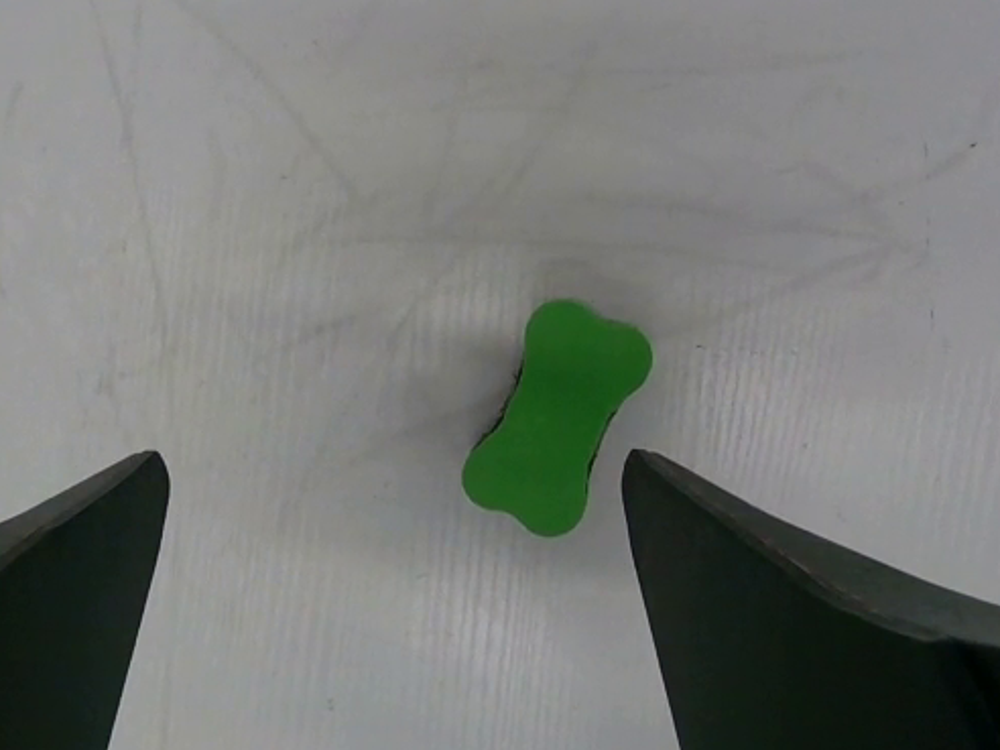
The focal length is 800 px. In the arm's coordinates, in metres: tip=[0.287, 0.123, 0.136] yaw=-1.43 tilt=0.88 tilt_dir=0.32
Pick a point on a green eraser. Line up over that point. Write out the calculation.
Green eraser: pixel (557, 417)
Going straight down, the gripper lands at: (477, 421)
Error right in the image: about 0.029 m
Error up in the image: about 0.003 m
Image right, in the arm's axes = (cos(yaw), sin(yaw)) = (cos(-1.43), sin(-1.43)) = (0.140, -0.990)
Image up, in the arm's axes = (-sin(yaw), cos(yaw)) = (0.990, 0.140)
Move = error right * image right + error up * image up = 0.029 * (0.140, -0.990) + 0.003 * (0.990, 0.140) = (0.007, -0.028) m
Target = tip + move = (0.287, 0.123) + (0.007, -0.028) = (0.294, 0.095) m
Distance to move = sqrt(0.007^2 + (-0.028)^2) = 0.029 m
Lined up to begin with (within 0.02 m)? 0.029 >= 0.02, so no
